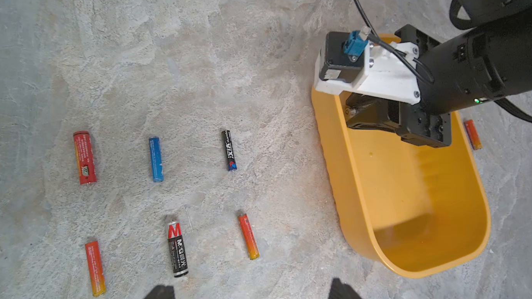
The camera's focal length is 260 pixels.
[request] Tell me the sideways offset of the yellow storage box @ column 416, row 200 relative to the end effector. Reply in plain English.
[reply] With respect to the gripper tips, the lateral displacement of the yellow storage box @ column 416, row 200 is 20.8 cm to the right.
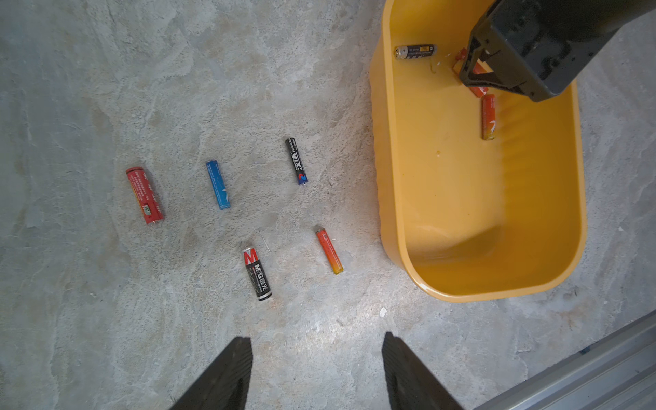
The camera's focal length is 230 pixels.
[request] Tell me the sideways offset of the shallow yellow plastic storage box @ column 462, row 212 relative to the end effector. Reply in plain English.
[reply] With respect to the gripper tips, the lateral displacement of the shallow yellow plastic storage box @ column 462, row 212 is 14.9 cm to the right.
